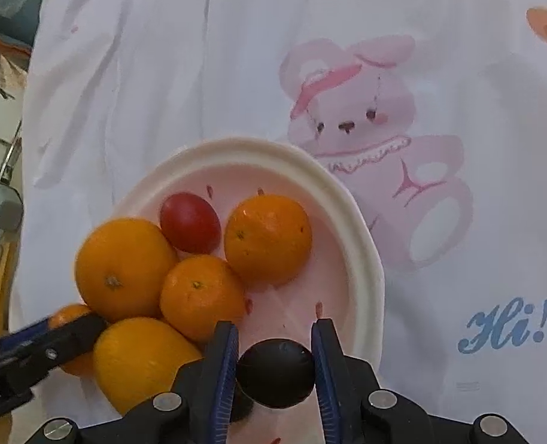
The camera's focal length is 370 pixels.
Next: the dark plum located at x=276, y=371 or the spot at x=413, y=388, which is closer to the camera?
dark plum located at x=276, y=371

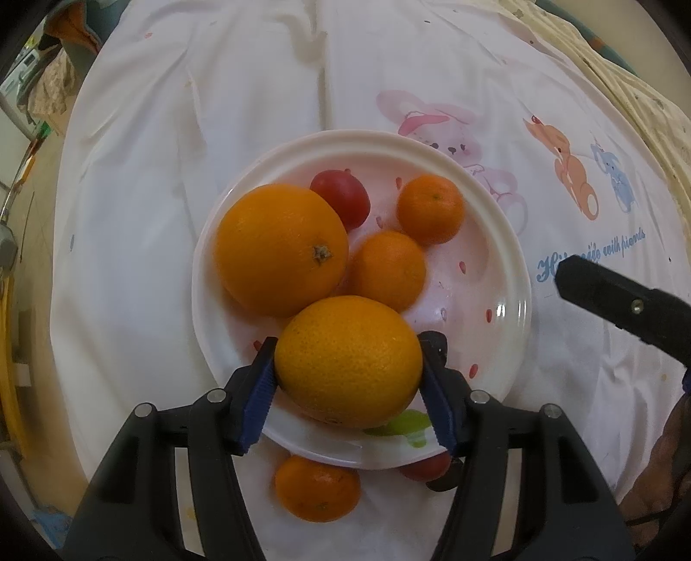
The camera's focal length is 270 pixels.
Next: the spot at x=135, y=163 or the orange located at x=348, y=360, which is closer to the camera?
orange located at x=348, y=360

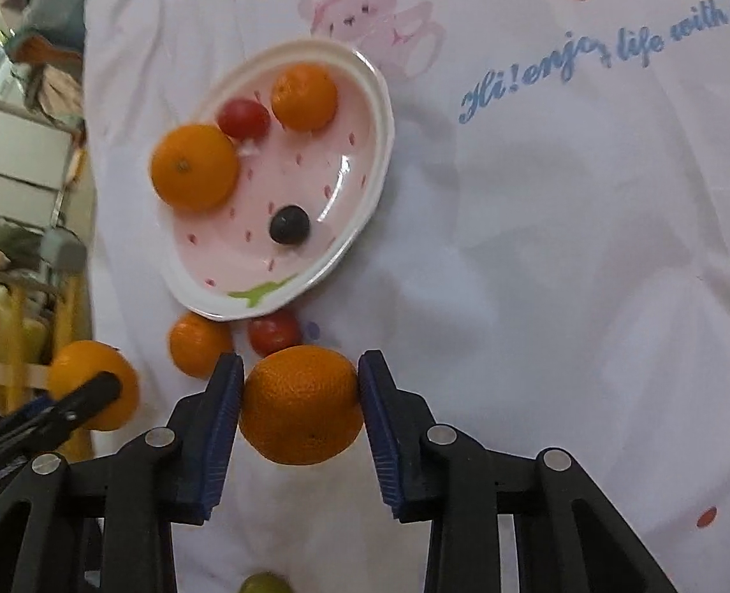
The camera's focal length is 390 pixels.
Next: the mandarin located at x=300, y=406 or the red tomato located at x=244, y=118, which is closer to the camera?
mandarin

